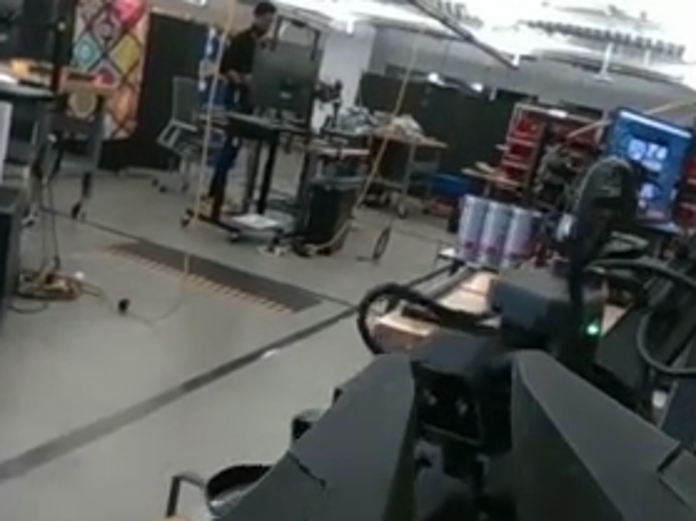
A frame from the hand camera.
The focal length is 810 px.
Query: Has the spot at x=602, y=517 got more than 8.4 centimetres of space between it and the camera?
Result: No.
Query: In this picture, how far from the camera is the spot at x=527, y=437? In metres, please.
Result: Roughly 0.090 metres.
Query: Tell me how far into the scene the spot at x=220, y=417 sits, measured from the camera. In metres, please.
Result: It's roughly 3.140 metres from the lens.
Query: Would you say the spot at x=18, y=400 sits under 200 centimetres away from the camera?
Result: No.
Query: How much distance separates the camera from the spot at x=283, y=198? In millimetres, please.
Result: Roughly 6016 millimetres.
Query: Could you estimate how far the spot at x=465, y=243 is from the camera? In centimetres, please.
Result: 214.5 centimetres, roughly.
